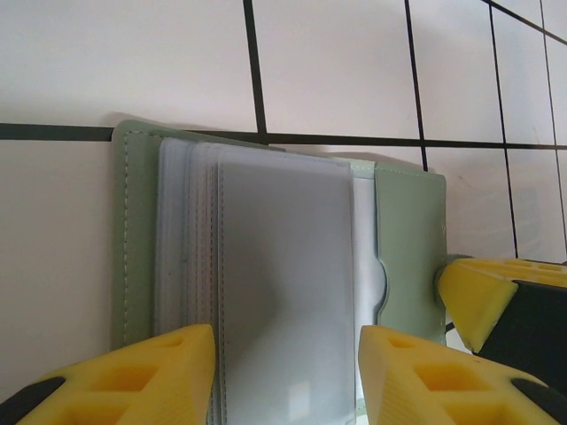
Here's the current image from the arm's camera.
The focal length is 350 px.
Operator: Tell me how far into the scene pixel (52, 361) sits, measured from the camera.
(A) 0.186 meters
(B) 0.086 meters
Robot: (B)
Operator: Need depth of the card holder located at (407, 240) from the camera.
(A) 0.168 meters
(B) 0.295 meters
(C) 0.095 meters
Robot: (A)
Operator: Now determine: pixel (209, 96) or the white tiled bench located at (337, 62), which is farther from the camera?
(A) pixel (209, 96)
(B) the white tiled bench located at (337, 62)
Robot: (B)
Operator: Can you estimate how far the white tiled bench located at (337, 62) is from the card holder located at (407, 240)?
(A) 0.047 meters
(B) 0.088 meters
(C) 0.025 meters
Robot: (B)
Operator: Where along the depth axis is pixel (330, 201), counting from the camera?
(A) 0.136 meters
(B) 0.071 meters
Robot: (A)
